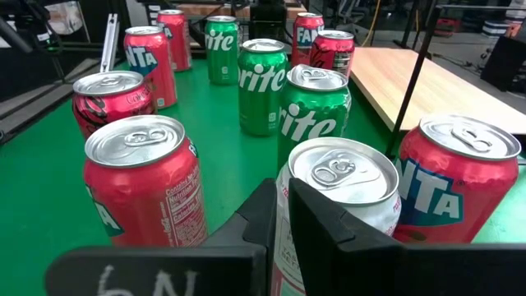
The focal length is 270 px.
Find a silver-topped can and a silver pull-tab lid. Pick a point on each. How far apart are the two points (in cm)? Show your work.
Silver-topped can: at (315, 99), depth ≈ 23.4 cm
Silver pull-tab lid: at (311, 78), depth ≈ 24.7 cm
Offset in the image plane ≈ 2.1 cm
Depth offset = 24.7 − 23.4 = 1.3 cm
Straight-line distance = √(offset in the image plane² + depth offset²) = √(2.1² + 1.3²) = 2.5 cm
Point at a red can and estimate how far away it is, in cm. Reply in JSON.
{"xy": [141, 168], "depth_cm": 15.0}
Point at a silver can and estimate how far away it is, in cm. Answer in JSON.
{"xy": [343, 168], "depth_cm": 13.3}
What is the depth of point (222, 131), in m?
0.426
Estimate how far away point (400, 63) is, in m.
0.585
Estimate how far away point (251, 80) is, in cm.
35.4
